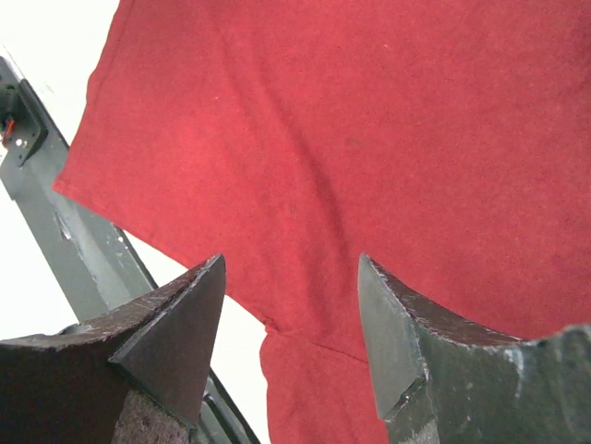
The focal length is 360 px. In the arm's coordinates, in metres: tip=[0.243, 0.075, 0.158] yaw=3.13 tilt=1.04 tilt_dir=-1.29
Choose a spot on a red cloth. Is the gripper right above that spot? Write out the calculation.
Red cloth: pixel (290, 138)
Going straight down, the gripper lands at: (380, 260)
Error right in the image: about -0.078 m
Error up in the image: about 0.107 m
Image right, in the arm's axes = (cos(yaw), sin(yaw)) = (cos(3.13), sin(3.13)) = (-1.000, 0.012)
Image up, in the arm's axes = (-sin(yaw), cos(yaw)) = (-0.012, -1.000)
Move = error right * image right + error up * image up = -0.078 * (-1.000, 0.012) + 0.107 * (-0.012, -1.000) = (0.077, -0.108) m
Target = tip + move = (0.243, 0.075) + (0.077, -0.108) = (0.320, -0.033) m
Distance to move = sqrt(0.077^2 + (-0.108)^2) = 0.133 m
Lined up (within 0.02 m)? 0.133 >= 0.02, so no
